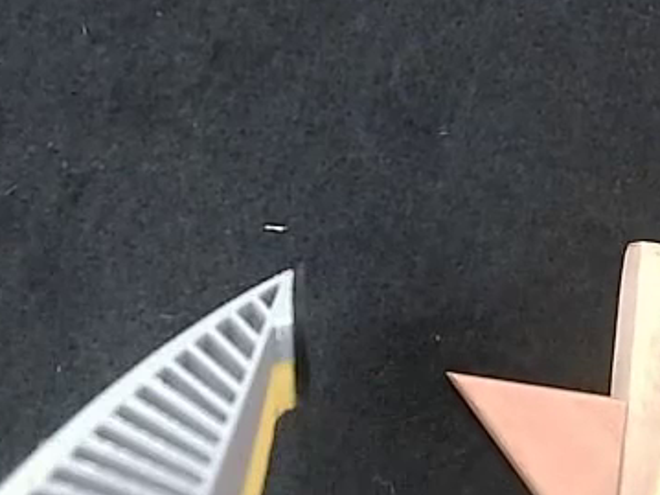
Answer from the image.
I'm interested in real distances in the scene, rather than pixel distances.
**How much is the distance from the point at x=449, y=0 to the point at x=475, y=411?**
8.6cm.

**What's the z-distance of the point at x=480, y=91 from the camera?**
17.6cm.

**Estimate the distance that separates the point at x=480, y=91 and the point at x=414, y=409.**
6.7cm.

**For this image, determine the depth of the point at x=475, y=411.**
15.3cm.

